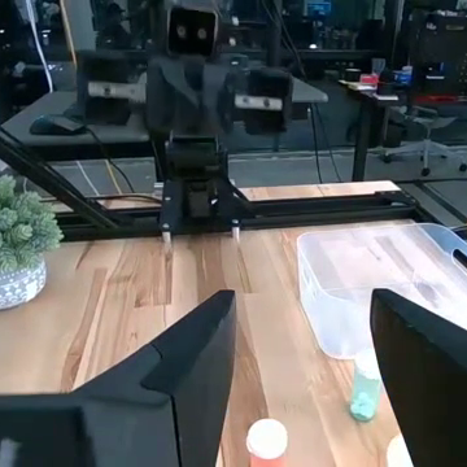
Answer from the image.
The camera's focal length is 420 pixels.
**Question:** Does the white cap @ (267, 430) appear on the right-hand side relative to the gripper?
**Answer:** No.

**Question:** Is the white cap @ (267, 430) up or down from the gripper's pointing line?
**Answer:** Down.

